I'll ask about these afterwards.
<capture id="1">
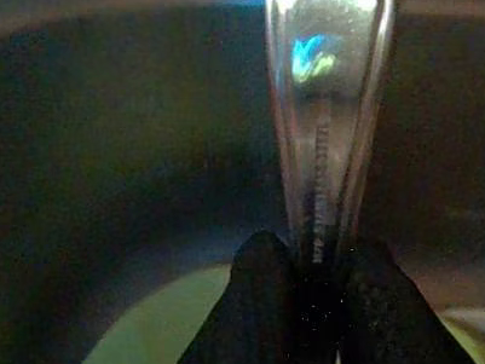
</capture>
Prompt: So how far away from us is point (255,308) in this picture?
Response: approximately 7.0 centimeters

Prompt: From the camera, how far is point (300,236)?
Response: approximately 8.8 centimeters

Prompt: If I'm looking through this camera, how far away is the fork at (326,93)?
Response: approximately 9.7 centimeters

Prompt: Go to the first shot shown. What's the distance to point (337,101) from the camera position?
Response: approximately 9.5 centimeters

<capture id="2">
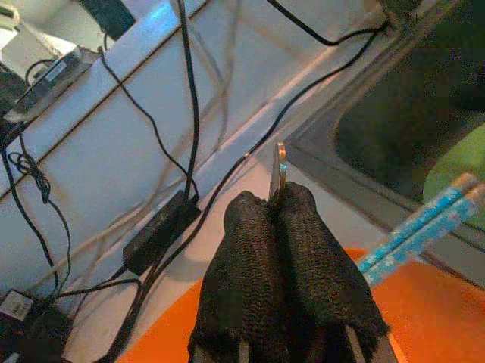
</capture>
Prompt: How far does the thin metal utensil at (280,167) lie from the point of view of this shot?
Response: approximately 9.4 centimeters

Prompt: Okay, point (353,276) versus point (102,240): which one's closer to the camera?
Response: point (353,276)

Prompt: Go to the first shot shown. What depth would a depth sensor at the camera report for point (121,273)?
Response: approximately 24.3 centimeters

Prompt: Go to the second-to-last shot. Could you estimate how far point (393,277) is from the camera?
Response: approximately 7.5 centimeters

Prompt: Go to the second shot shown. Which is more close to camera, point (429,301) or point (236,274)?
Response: point (236,274)

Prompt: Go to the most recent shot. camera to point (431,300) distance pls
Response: approximately 16.1 centimeters

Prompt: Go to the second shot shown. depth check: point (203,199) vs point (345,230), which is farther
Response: point (203,199)

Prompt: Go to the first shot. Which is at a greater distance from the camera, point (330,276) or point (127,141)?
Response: point (127,141)

